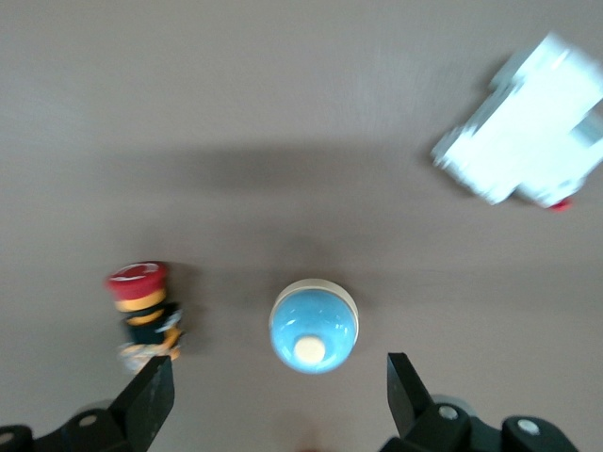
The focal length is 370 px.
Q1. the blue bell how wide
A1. 6.2 centimeters

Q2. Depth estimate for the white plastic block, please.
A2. 19.2 centimeters

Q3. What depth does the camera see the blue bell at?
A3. 23.4 centimeters

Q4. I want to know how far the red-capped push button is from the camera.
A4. 25.7 centimeters

